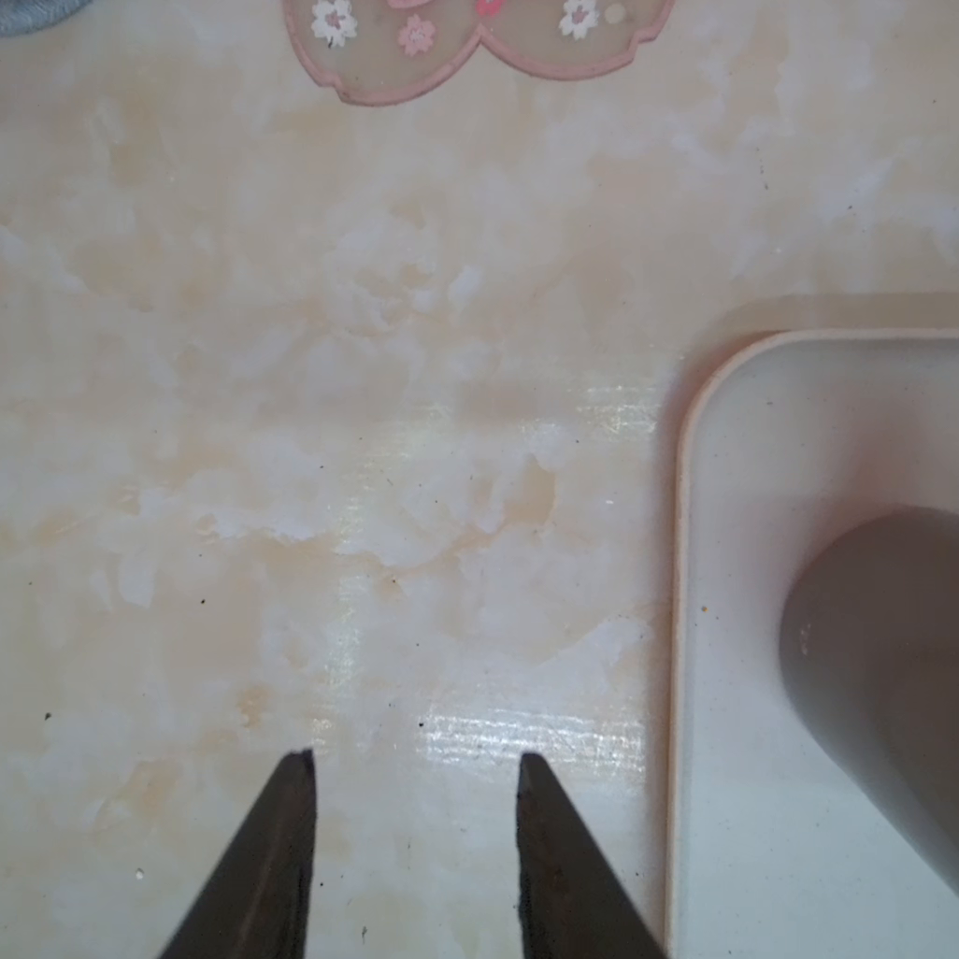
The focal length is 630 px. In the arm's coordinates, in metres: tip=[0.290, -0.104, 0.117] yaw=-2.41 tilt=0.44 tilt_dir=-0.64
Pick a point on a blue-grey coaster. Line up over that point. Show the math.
Blue-grey coaster: at (18, 5)
Spot straight below the gripper: (445, 579)
Error right in the image ~ -0.137 m
Error up in the image ~ 0.173 m
Image right, in the arm's axes = (cos(yaw), sin(yaw)) = (cos(-2.41), sin(-2.41)) = (-0.744, -0.668)
Image up, in the arm's axes = (-sin(yaw), cos(yaw)) = (0.668, -0.744)
Move = error right * image right + error up * image up = -0.137 * (-0.744, -0.668) + 0.173 * (0.668, -0.744) = (0.217, -0.037) m
Target = tip + move = (0.290, -0.104) + (0.217, -0.037) = (0.507, -0.141) m
Length of the move = sqrt(0.217**2 + (-0.037)**2) = 0.220 m
Already lined up (within 0.02 m)? 0.220 >= 0.02, so no
